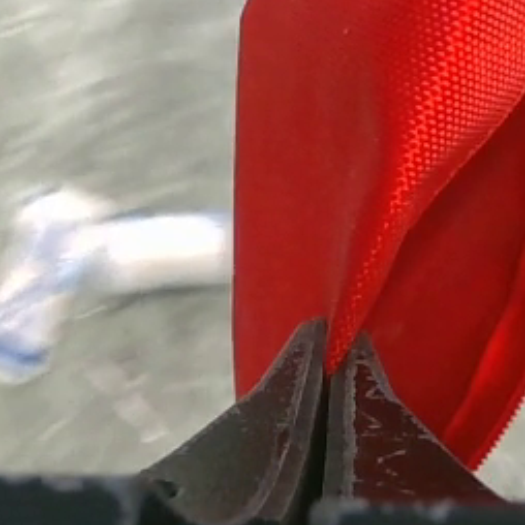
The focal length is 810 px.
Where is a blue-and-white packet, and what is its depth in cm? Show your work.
Pixel: (7, 346)
Opposite edges: (1, 270), (68, 303)
Size in pixels = sqrt((68 - 1)^2 + (303 - 270)^2) = 75 px
True size: about 3.1 cm
Distance = focal length * true size / size in pixels = 810 * 3.1 / 75 = 33.5 cm
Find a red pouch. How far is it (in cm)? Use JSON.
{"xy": [424, 34], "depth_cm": 11.1}
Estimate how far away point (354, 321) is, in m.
0.123
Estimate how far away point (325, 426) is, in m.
0.099
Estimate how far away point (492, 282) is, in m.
0.170
